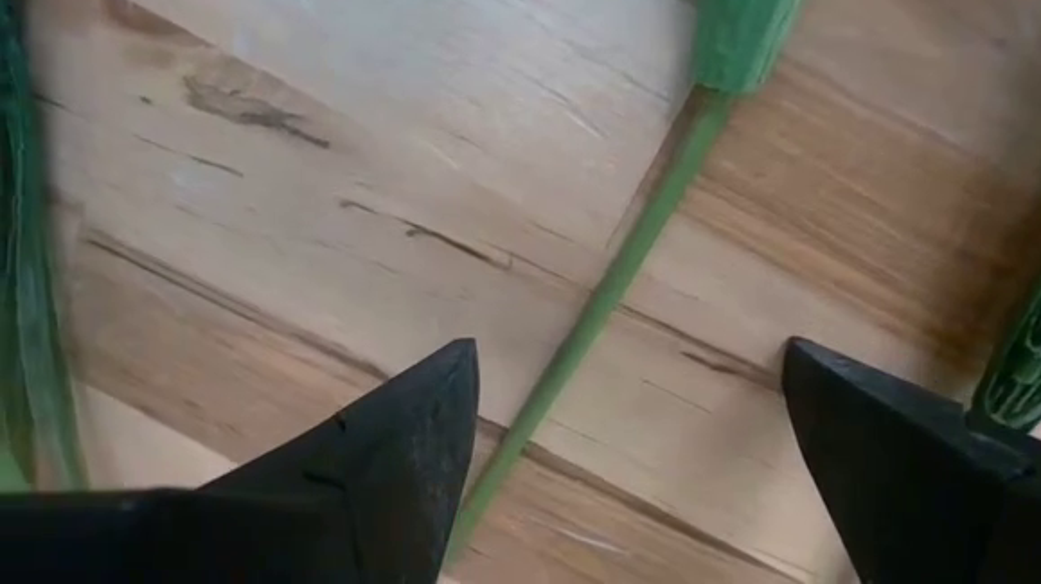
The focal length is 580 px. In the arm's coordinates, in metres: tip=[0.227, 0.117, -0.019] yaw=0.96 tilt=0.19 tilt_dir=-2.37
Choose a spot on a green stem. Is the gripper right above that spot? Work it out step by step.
Green stem: pixel (594, 326)
Spot straight below the gripper: (644, 353)
Error right in the image ~ -0.011 m
Error up in the image ~ 0.005 m
Image right, in the arm's axes = (cos(yaw), sin(yaw)) = (cos(0.96), sin(0.96)) = (0.574, 0.819)
Image up, in the arm's axes = (-sin(yaw), cos(yaw)) = (-0.819, 0.574)
Move = error right * image right + error up * image up = -0.011 * (0.574, 0.819) + 0.005 * (-0.819, 0.574) = (-0.010, -0.006) m
Goal = tip + move = (0.227, 0.117) + (-0.010, -0.006) = (0.217, 0.111) m
Distance to move = sqrt((-0.010)**2 + (-0.006)**2) = 0.012 m
Lined up (within 0.02 m)? 0.012 < 0.02, so yes
